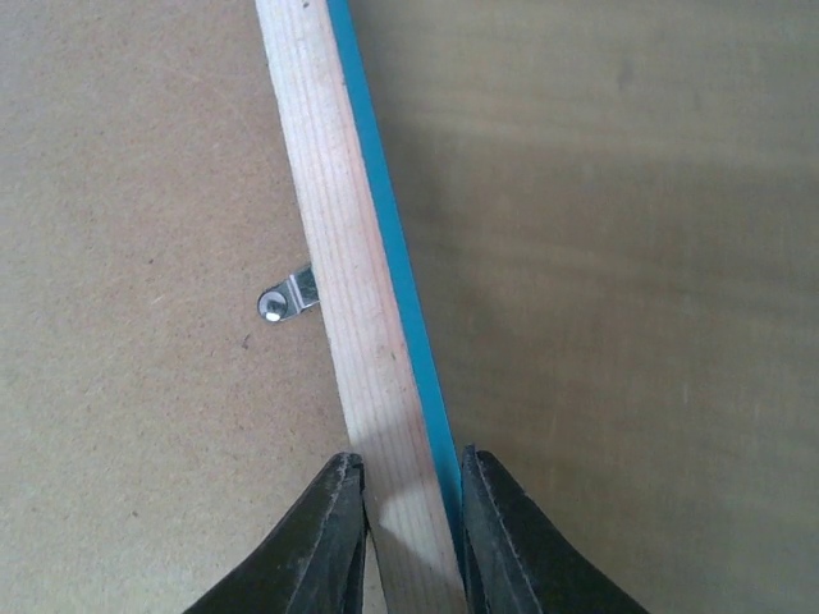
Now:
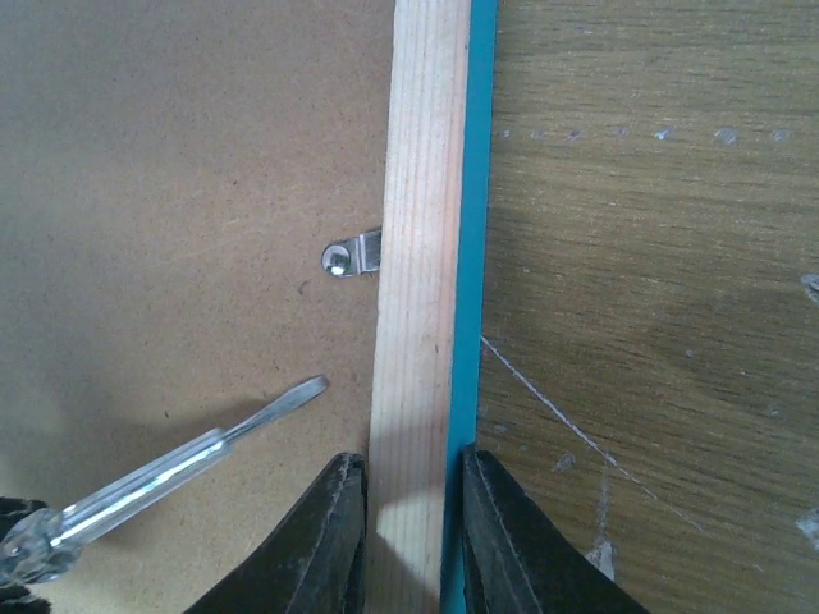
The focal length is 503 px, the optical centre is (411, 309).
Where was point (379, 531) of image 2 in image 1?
moved
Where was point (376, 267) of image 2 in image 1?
moved
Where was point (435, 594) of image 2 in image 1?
moved
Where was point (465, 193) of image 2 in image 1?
moved
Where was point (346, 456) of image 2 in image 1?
on the gripper
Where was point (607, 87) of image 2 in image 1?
hidden
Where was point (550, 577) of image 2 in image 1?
on the gripper
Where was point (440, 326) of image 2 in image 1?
moved
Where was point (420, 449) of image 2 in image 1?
moved
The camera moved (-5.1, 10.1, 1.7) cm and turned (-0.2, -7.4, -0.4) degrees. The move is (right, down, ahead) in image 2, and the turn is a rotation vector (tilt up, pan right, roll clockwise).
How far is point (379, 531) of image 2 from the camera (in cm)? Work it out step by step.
In image 1: it moved, so can't triangulate
Depth ≈ 8.6 cm
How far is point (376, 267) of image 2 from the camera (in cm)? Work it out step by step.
In image 1: it moved, so can't triangulate
Depth ≈ 10.5 cm
